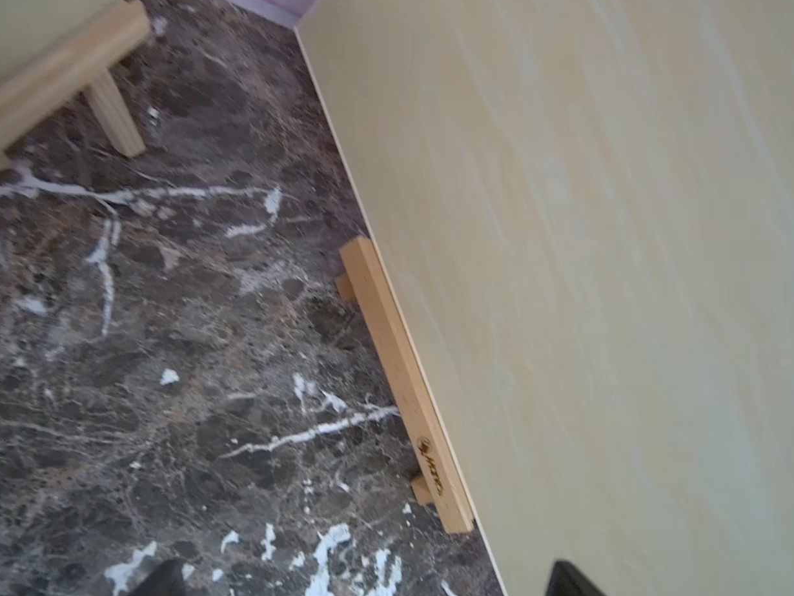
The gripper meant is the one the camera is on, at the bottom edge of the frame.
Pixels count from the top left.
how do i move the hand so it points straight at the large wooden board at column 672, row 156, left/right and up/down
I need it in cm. 13.4 to the right, 6.9 up
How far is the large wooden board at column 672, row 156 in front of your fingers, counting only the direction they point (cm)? 13.8
